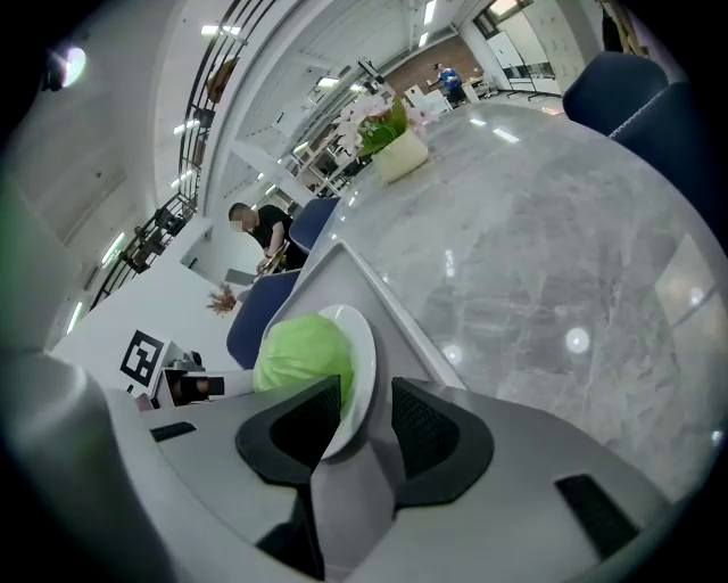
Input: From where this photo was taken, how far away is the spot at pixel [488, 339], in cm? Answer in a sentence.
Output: In camera coordinates, the spot at pixel [488, 339] has a depth of 10.2 cm.
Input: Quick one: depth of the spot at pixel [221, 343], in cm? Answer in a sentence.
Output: In camera coordinates, the spot at pixel [221, 343] has a depth of 201.4 cm.
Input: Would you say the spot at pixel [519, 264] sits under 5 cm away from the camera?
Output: No
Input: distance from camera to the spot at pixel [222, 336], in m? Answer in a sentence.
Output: Looking through the camera, the spot at pixel [222, 336] is about 2.059 m away.
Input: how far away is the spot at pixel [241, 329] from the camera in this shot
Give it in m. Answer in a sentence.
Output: The distance between the lens and the spot at pixel [241, 329] is 0.428 m.
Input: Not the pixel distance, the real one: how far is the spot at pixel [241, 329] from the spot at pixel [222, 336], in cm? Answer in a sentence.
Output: Measured in 3D, the distance from the spot at pixel [241, 329] to the spot at pixel [222, 336] is 245.1 cm.
